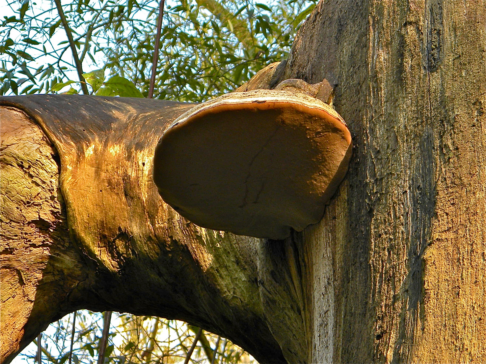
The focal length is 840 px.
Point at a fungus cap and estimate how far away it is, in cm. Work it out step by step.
Location: (253, 162)
Opposite edges: (153, 176), (351, 148)
Apparent size = √((351 − 153)² + (176 − 148)²) = 200 px
True size ≈ 21.5 cm
Depth = focal length × true size ÷ apparent size = 840 × 21.5 ÷ 200 = 90.3 cm
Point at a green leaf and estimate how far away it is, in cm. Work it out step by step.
Location: (119, 88)
Opposite edges: (98, 90), (141, 92)
Apparent size = √((141 − 98)² + (92 − 90)²) = 43 px
True size ≈ 7.3 cm
Depth = focal length × true size ÷ apparent size = 840 × 7.3 ÷ 43 = 142.6 cm
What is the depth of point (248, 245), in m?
1.08
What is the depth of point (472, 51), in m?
0.87
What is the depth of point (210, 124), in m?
0.85
